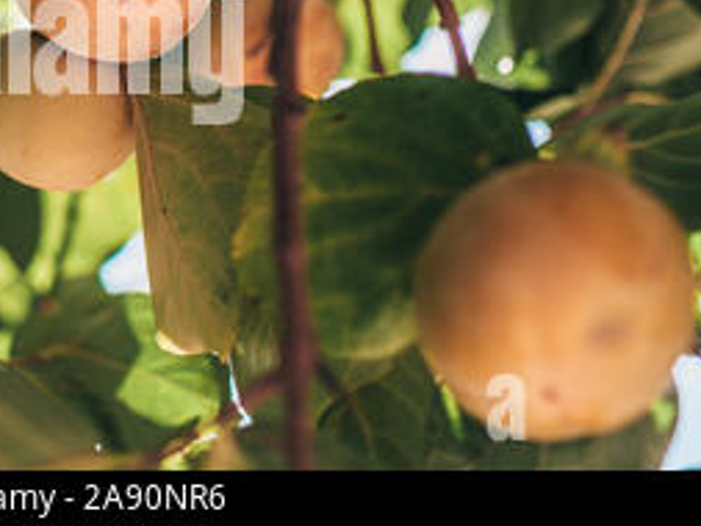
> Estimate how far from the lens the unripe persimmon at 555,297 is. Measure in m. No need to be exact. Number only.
0.37
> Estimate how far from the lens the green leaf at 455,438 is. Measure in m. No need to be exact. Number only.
0.49
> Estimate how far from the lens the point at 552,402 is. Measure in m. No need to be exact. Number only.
0.37
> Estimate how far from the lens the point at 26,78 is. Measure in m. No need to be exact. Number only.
0.53
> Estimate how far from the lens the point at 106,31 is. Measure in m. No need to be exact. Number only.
0.48
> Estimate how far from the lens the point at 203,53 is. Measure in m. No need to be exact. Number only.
0.58
